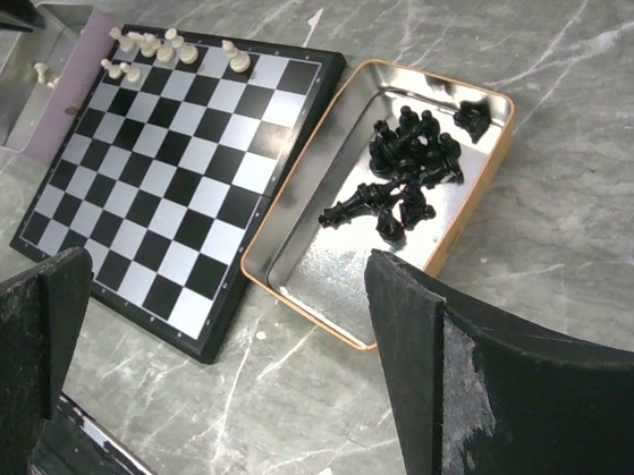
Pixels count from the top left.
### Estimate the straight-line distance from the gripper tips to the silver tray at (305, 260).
About 25 centimetres straight-line.

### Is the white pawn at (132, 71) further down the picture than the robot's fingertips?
No.

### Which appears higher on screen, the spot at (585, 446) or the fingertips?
The fingertips are higher in the picture.

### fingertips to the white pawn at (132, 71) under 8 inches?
no

